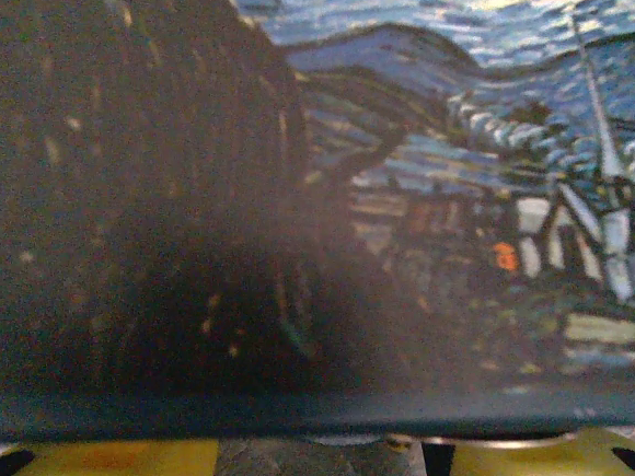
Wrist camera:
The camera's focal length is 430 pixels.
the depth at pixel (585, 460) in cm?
~6.0cm

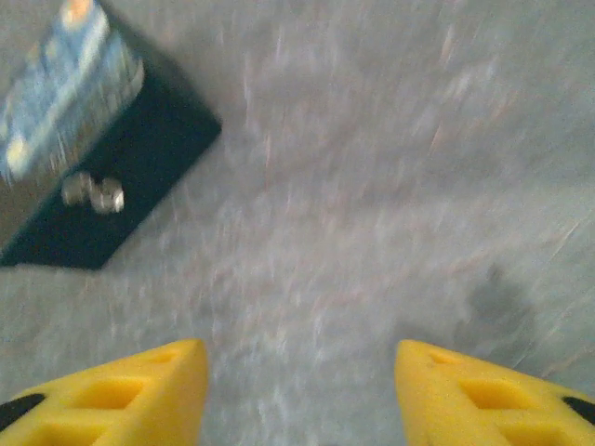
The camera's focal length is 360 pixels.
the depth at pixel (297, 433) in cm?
~19.4cm

